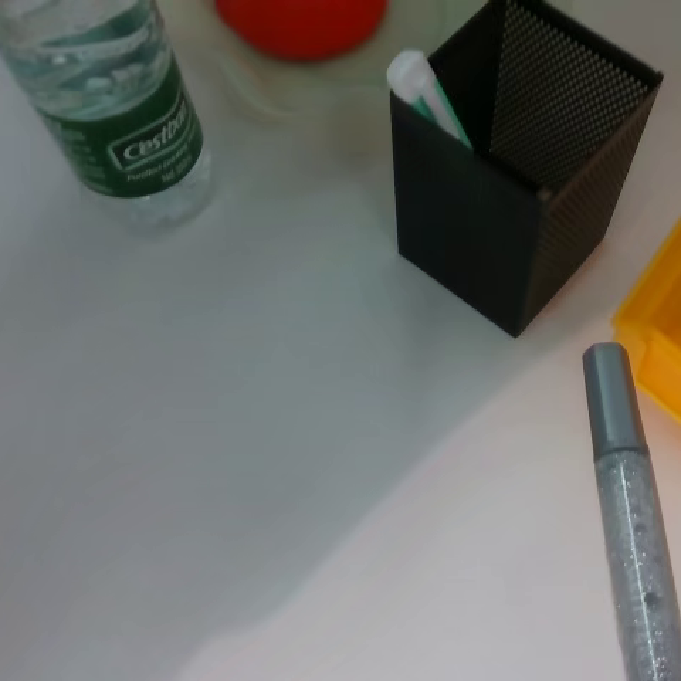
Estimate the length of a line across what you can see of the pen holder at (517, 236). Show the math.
Physical size ≈ 12.8 cm
Edges: (419, 267), (592, 31)
Size in pixels = √((592 - 419)² + (267 - 31)²) = 293 px
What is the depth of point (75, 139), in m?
0.34
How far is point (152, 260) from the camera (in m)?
0.40
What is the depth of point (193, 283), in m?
0.40
